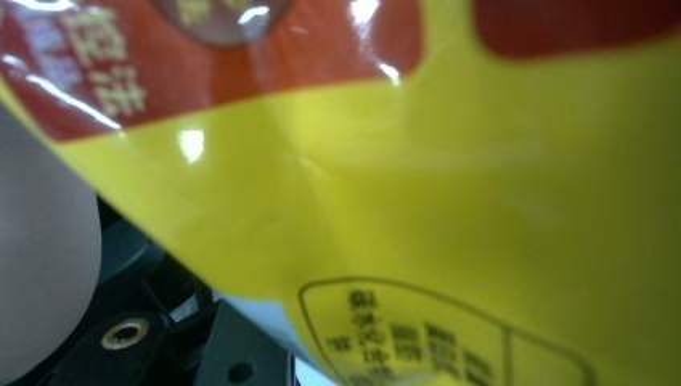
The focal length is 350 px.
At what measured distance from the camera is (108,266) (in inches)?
10.38

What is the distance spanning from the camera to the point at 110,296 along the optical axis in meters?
0.262

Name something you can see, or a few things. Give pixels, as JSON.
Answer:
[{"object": "glossy bag", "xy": [450, 200]}]
